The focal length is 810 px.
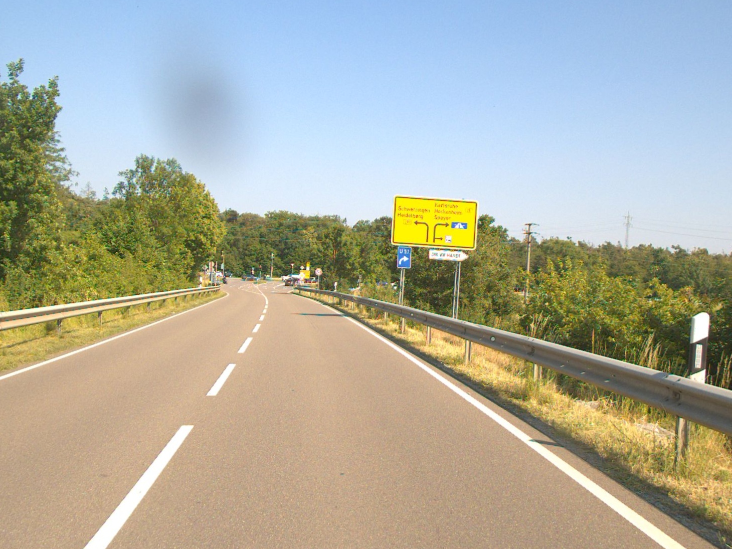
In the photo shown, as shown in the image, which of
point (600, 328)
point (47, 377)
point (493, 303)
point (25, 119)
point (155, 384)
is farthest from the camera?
point (493, 303)

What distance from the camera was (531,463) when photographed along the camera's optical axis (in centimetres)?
668

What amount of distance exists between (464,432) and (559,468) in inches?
62.6

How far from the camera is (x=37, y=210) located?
23495 millimetres

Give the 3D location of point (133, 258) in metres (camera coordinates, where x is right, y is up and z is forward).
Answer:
(-11.79, 0.77, 40.74)

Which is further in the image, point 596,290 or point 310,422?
point 596,290

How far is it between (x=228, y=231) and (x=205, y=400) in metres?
65.0

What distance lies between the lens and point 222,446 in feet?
23.7

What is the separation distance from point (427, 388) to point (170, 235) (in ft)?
155

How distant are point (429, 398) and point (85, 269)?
2529cm

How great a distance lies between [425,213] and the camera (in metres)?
30.2

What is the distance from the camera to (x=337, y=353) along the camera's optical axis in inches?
637

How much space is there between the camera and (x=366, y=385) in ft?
37.3

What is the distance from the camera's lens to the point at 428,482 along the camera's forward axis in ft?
19.9

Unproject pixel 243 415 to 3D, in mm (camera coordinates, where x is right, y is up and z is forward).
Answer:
(-1340, -1473, 8811)

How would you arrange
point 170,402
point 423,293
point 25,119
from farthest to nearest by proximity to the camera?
point 423,293
point 25,119
point 170,402

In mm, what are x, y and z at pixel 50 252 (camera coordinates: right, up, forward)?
(-10454, 691, 26668)

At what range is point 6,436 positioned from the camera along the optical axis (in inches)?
300

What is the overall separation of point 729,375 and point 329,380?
7.85m

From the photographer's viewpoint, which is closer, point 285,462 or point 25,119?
point 285,462

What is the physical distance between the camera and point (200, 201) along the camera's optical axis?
70.9 m

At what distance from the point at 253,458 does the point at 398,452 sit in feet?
4.10

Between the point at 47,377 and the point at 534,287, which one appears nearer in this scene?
the point at 47,377
